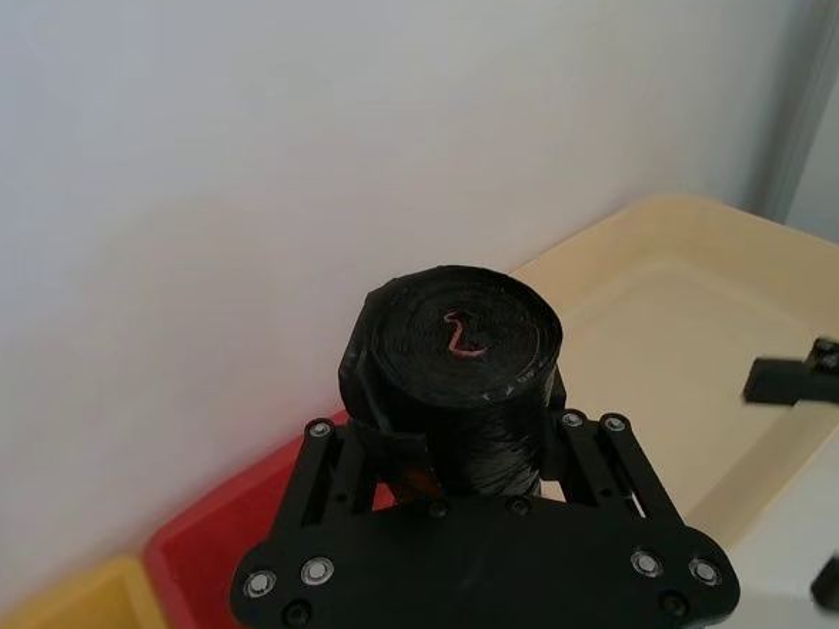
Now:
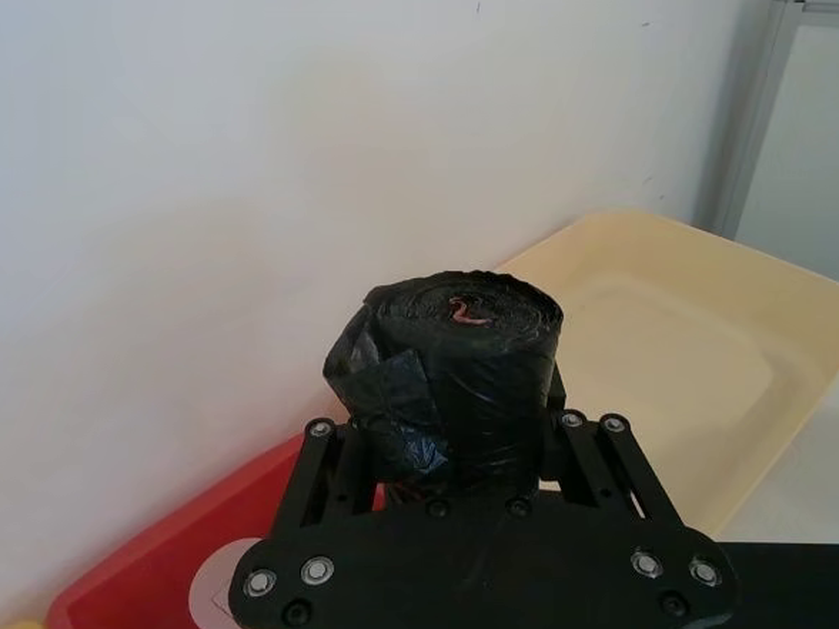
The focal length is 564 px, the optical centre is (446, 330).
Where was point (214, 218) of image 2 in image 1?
[297, 193]
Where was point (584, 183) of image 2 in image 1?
[635, 168]
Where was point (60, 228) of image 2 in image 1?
[167, 198]
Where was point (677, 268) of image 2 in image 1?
[727, 254]
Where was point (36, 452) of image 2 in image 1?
[138, 403]
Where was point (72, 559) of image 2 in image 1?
[163, 504]
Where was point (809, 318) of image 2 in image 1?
out of view
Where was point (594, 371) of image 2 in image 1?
[643, 353]
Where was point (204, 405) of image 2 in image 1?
[280, 369]
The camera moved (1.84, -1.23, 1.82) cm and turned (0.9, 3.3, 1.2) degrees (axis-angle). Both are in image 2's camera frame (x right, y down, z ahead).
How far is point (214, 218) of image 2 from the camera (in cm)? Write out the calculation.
Same point in image 1: (297, 193)
Lens distortion: small
Without the rotation = (297, 193) rotated by (-0.9, -3.3, -1.2) degrees = (259, 204)
Shift in x = 259 − 214 = 45 px
Pixels from centre = 259 − 446 = -187 px
Depth = (focal length × move right − pixels from centre × move ahead) ÷ shift = (564 × 1.84 − (-187) × 1.82) ÷ 45 = (1037.76 − (-340.34)) ÷ 45 = 1378.1 ÷ 45 = 30.6 cm
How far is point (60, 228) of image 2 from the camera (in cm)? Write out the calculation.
Same point in image 1: (167, 198)
Lens distortion: small
Without the rotation = (167, 198) rotated by (-0.9, -3.3, -1.2) degrees = (124, 210)
Shift in x = 124 − 60 = 64 px
Pixels from centre = 124 − 446 = -322 px
Depth = (focal length × move right − pixels from centre × move ahead) ÷ shift = (564 × 1.84 − (-322) × 1.82) ÷ 64 = (1037.76 − (-586.04)) ÷ 64 = 1623.8 ÷ 64 = 25.4 cm
